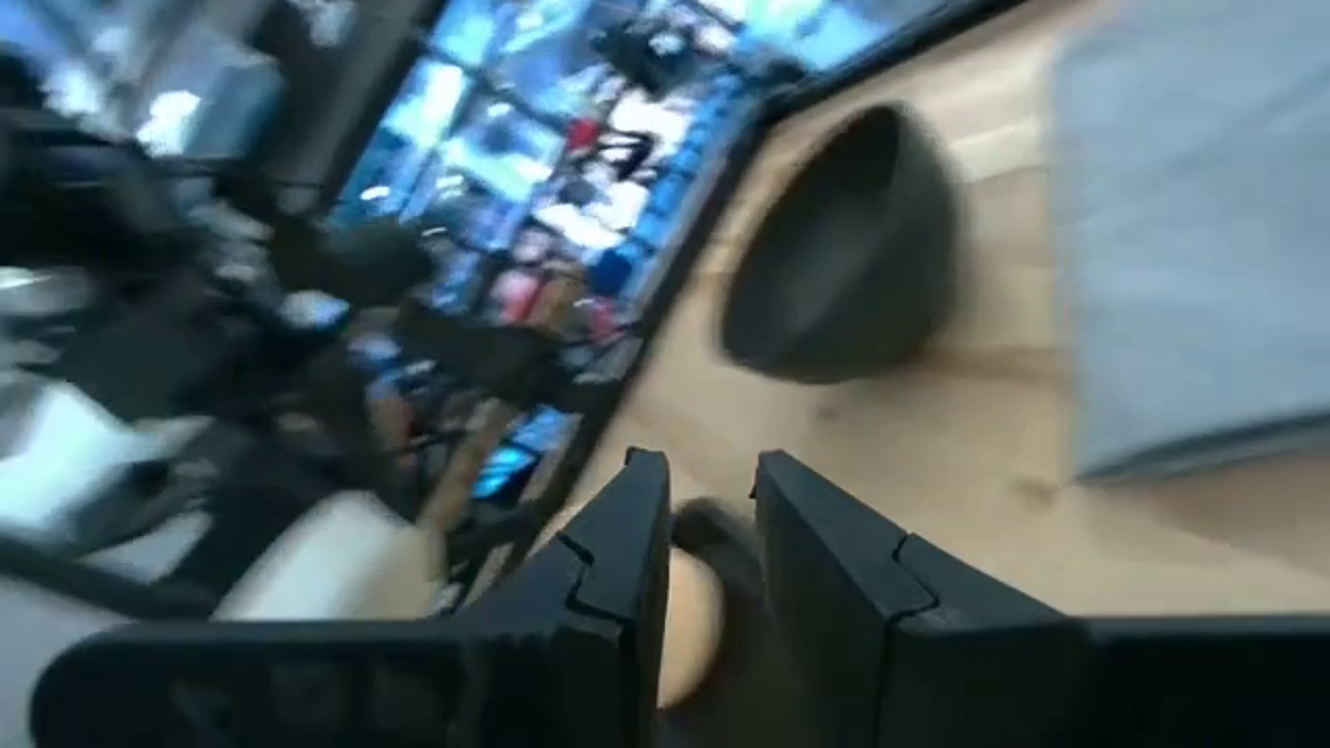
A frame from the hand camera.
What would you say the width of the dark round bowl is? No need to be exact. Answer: Approximately 12cm.
